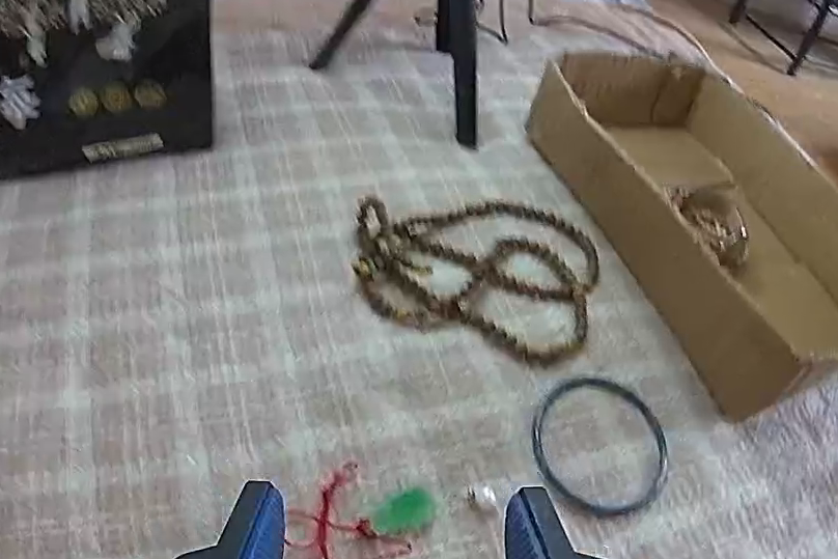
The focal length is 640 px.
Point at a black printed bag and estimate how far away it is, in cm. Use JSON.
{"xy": [24, 58], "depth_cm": 28.9}
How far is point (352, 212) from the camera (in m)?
0.353
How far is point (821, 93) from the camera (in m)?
1.525
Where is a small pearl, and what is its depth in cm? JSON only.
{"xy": [478, 498], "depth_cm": 25.5}
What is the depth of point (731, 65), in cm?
145.6
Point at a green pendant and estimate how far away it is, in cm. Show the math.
Pixel: (375, 522)
Edges: (367, 536), (434, 498)
Apparent size = √((434 - 367)² + (536 - 498)²) = 77 px
Physical size ≈ 3.1 cm
Depth = focal length · physical size / apparent size = 640 · 3.1 / 77 = 25.8 cm
